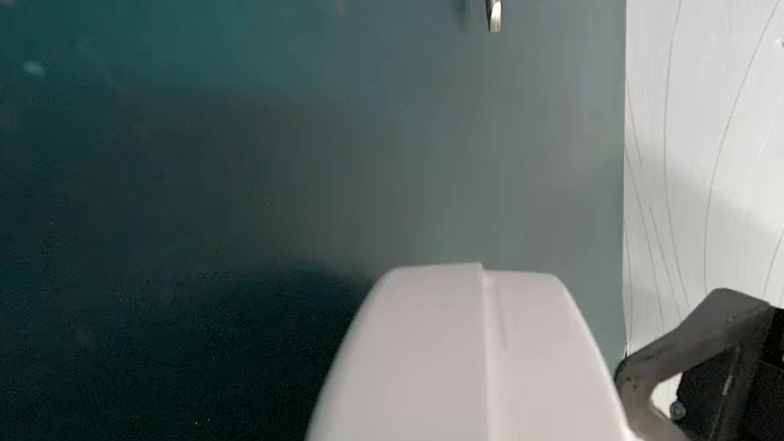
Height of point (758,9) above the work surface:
123 mm
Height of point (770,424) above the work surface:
98 mm
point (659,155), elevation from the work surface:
32 mm
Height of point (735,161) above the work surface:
112 mm
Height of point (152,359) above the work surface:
0 mm
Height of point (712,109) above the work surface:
85 mm
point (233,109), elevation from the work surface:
0 mm
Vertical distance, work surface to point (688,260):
69 mm
